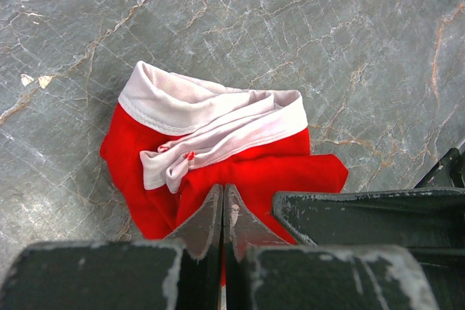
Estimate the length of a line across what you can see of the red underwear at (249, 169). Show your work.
Real span ≈ 13.6 cm
Edges: (102, 142), (342, 187)
Apparent span = √((342 − 102)² + (187 − 142)²) = 244 px
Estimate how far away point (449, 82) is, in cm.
28.2
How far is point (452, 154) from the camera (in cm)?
28.4
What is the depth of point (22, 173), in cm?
12.9
